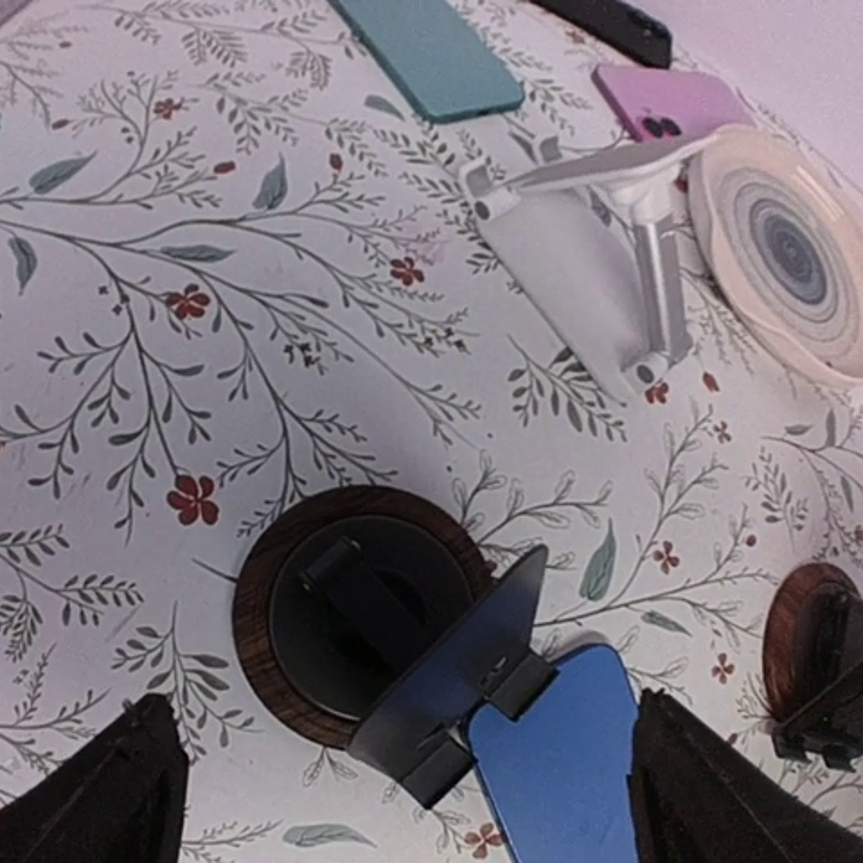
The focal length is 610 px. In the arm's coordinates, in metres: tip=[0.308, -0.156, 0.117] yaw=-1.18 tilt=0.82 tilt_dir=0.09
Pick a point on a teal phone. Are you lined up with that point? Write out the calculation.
Teal phone: pixel (425, 45)
Spot straight below the gripper: (313, 679)
Error right in the image ≈ 0.041 m
Error up in the image ≈ 0.311 m
Image right, in the arm's axes = (cos(yaw), sin(yaw)) = (cos(-1.18), sin(-1.18)) = (0.381, -0.925)
Image up, in the arm's axes = (-sin(yaw), cos(yaw)) = (0.925, 0.381)
Move = error right × image right + error up × image up = 0.041 × (0.381, -0.925) + 0.311 × (0.925, 0.381) = (0.303, 0.081) m
Target = tip + move = (0.308, -0.156) + (0.303, 0.081) = (0.611, -0.075) m
Length of the move = √(0.303² + 0.081²) = 0.314 m
Lined up (within 0.02 m)? 0.314 ≥ 0.02, so no
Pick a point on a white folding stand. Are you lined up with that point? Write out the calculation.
White folding stand: pixel (538, 223)
Spot straight below the gripper: (313, 679)
Error right in the image ≈ 0.095 m
Error up in the image ≈ 0.193 m
Image right, in the arm's axes = (cos(yaw), sin(yaw)) = (cos(-1.18), sin(-1.18)) = (0.381, -0.925)
Image up, in the arm's axes = (-sin(yaw), cos(yaw)) = (0.925, 0.381)
Move = error right × image right + error up × image up = 0.095 × (0.381, -0.925) + 0.193 × (0.925, 0.381) = (0.215, -0.014) m
Target = tip + move = (0.308, -0.156) + (0.215, -0.014) = (0.523, -0.170) m
Length of the move = √(0.215² + (-0.014)²) = 0.215 m
Lined up (within 0.02 m)? 0.215 ≥ 0.02, so no
